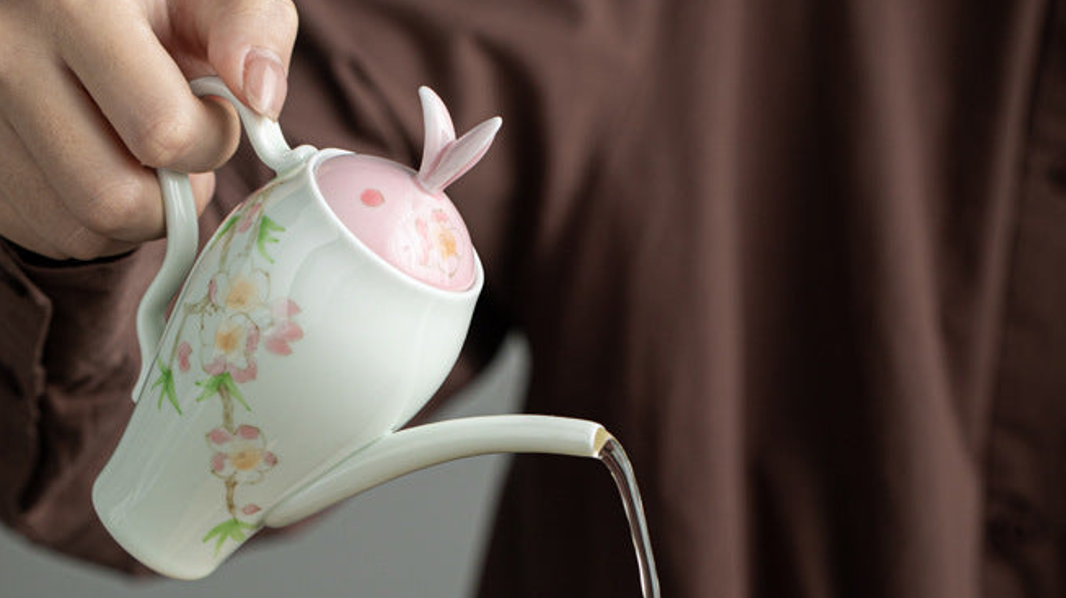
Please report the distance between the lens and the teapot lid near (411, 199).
Around 636 mm
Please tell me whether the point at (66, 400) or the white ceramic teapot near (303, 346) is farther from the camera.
The point at (66, 400)
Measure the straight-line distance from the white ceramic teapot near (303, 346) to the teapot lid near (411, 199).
Around 47 mm
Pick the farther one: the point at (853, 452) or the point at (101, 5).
The point at (853, 452)
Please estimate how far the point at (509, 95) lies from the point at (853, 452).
Around 187 mm
